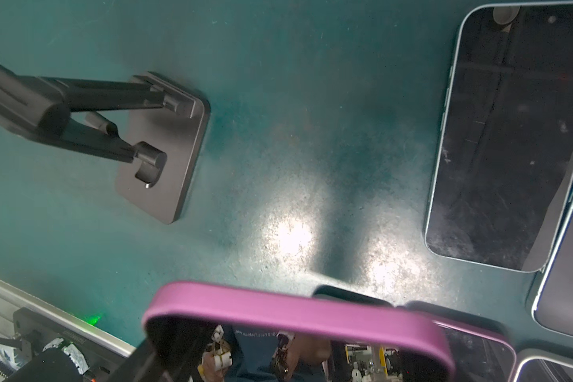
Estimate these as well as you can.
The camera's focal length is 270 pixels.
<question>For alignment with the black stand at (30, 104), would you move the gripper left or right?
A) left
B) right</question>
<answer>A</answer>
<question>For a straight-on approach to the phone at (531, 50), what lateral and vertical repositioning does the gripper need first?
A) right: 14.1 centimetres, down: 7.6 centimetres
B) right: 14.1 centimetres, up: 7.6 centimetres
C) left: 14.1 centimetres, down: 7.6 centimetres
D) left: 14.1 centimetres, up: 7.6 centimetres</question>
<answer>B</answer>
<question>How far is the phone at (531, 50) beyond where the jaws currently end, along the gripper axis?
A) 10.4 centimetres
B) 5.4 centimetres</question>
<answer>A</answer>
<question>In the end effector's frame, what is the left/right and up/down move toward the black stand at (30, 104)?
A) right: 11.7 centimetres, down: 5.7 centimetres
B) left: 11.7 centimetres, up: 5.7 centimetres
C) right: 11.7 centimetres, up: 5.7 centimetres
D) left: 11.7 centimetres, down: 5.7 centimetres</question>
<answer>B</answer>
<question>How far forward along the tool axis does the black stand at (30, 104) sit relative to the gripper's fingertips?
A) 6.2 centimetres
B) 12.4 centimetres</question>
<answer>A</answer>
